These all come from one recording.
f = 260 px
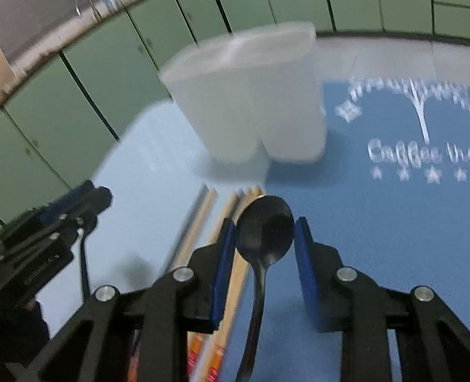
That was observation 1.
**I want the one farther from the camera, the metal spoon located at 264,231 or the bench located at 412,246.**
The bench

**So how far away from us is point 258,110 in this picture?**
23.9 cm

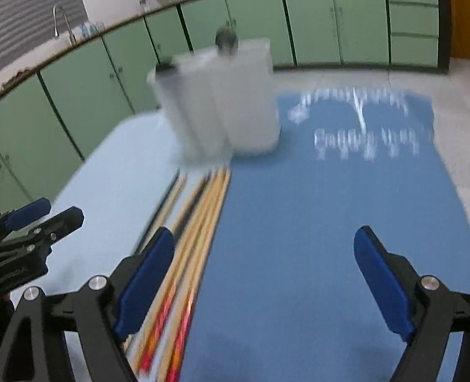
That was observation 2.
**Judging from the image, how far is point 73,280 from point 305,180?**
28.8 cm

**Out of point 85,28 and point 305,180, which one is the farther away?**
Point 85,28

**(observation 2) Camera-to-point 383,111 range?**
30.9 cm

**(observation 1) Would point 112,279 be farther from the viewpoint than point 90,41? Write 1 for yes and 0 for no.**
0

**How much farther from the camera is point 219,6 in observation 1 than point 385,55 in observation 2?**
38.7 cm

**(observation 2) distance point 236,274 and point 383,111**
29.2 cm

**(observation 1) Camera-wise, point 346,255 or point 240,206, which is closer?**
Point 346,255

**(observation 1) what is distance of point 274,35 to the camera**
21.7 cm

